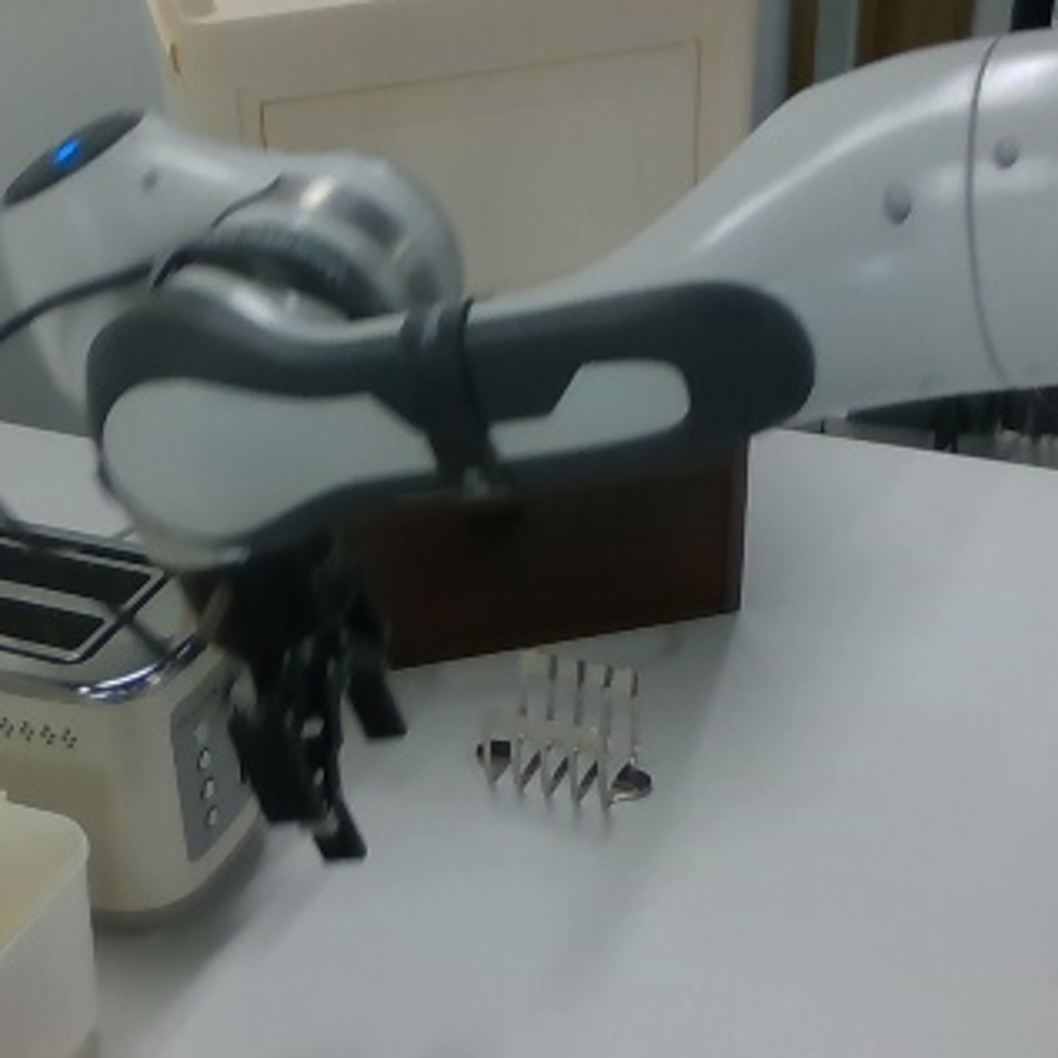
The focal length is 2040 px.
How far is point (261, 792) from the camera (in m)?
0.89
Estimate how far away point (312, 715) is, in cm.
91.4
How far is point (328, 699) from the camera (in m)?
0.91
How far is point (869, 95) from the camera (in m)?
0.63
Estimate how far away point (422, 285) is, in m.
0.76
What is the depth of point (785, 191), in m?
0.63
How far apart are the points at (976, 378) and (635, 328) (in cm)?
11.1
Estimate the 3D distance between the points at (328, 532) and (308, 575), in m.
0.02
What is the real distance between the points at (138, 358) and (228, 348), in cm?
3.4
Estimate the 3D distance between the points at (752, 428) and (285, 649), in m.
0.29
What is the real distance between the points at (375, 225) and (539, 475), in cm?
13.4
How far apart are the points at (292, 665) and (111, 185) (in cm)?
23.2
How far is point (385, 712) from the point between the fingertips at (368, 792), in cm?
4.5
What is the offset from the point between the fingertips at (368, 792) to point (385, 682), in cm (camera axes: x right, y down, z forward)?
0.9, -5.3, 1.1
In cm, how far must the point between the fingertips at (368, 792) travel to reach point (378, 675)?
5.7
